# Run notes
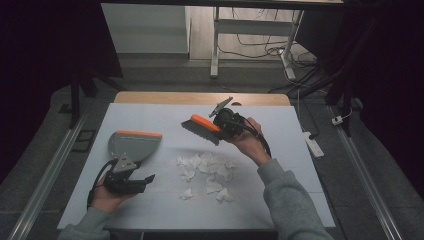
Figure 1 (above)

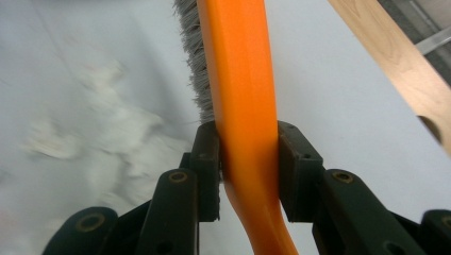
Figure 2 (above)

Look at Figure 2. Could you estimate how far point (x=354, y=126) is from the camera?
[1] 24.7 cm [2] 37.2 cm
[1]
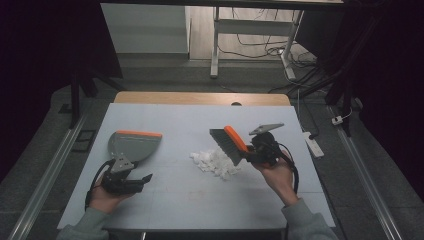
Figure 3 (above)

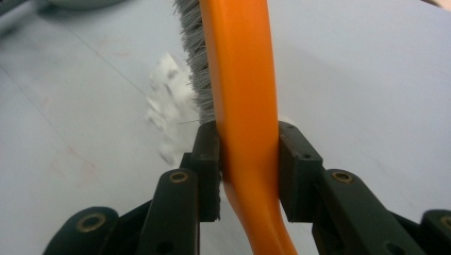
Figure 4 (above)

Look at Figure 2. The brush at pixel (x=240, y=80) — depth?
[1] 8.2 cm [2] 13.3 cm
[1]
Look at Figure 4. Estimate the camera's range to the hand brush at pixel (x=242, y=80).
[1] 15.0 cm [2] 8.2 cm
[2]
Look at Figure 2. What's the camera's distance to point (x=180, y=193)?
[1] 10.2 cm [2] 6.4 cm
[2]
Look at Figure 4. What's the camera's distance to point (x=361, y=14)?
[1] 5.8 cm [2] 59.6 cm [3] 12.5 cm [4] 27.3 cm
[4]
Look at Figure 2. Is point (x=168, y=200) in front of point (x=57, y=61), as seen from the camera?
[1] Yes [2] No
[1]
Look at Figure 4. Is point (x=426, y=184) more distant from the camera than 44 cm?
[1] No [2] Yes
[1]
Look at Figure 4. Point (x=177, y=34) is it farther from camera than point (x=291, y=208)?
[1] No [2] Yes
[2]
